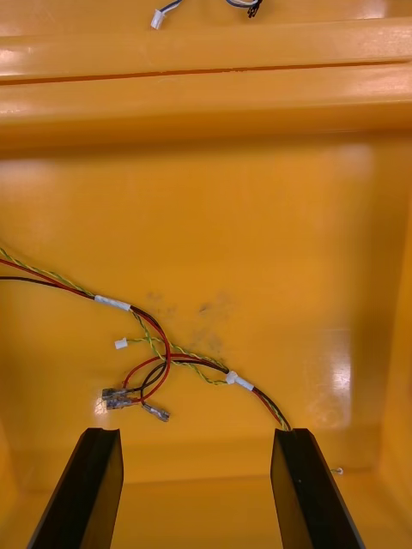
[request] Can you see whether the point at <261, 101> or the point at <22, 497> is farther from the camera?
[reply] point at <22, 497>
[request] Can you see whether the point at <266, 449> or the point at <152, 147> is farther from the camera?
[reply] point at <266, 449>
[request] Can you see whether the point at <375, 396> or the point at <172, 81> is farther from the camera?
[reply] point at <375, 396>
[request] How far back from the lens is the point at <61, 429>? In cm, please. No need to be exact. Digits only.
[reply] 26
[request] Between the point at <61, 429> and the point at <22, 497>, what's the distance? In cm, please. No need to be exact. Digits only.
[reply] 7
